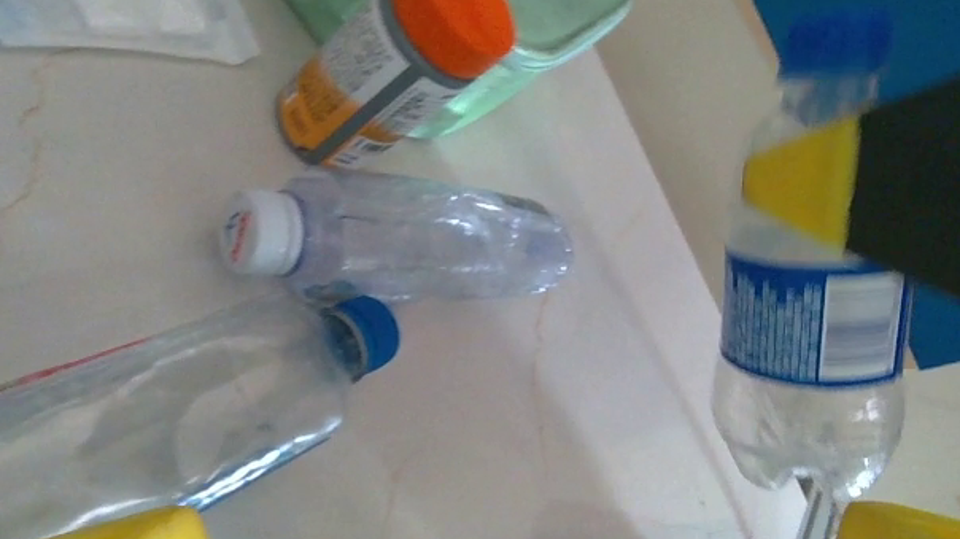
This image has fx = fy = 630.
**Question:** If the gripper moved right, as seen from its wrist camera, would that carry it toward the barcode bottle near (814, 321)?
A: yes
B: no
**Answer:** A

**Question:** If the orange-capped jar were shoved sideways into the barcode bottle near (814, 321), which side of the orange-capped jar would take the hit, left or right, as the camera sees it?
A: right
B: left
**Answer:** A

